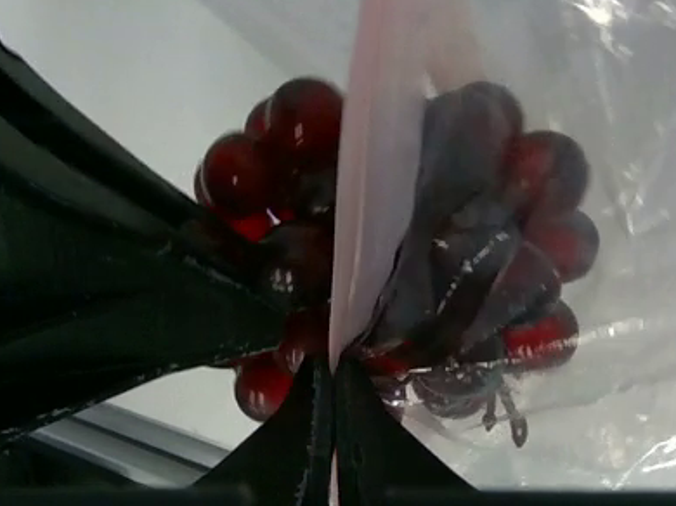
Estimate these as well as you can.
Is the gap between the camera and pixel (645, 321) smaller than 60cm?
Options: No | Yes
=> Yes
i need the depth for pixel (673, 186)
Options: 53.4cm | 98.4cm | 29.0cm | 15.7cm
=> 29.0cm
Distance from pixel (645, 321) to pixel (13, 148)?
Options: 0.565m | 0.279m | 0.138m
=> 0.279m
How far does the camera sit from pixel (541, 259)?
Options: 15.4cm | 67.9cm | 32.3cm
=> 15.4cm
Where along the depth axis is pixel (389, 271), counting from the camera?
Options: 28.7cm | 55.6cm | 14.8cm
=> 14.8cm
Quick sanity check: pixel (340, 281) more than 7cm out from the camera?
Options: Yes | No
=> Yes
